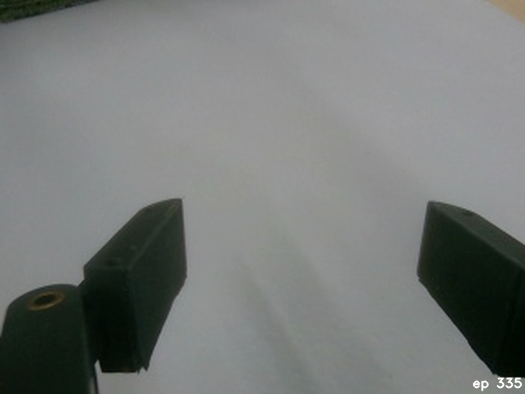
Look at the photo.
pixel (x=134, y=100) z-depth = 26.5 centimetres.
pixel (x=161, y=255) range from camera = 8.4 centimetres.
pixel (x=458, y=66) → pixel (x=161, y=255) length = 31.9 centimetres.
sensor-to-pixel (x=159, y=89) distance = 27.3 centimetres.
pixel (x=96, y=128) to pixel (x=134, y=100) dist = 3.5 centimetres.
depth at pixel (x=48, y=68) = 28.1 centimetres.
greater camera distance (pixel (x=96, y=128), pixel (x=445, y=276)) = Pixel (x=96, y=128).
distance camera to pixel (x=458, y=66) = 30.3 centimetres.
